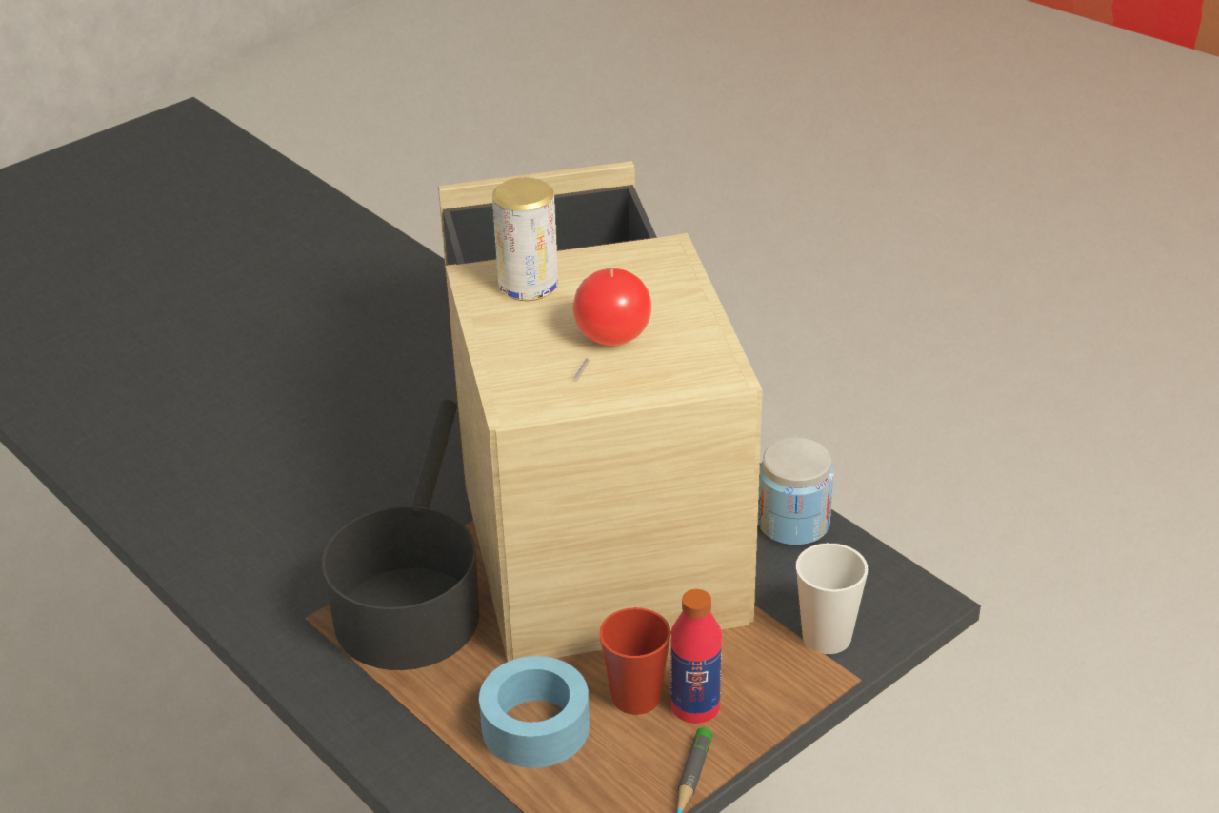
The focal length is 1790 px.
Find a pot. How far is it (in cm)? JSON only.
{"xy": [405, 575], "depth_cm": 209.1}
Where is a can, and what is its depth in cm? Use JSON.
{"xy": [525, 238], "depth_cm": 191.0}
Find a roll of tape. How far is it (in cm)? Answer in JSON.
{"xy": [537, 736], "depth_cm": 183.0}
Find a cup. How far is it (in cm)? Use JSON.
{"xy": [829, 595], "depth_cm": 191.2}
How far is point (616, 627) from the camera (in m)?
1.908
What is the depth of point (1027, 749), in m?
2.911
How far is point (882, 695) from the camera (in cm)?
301.3
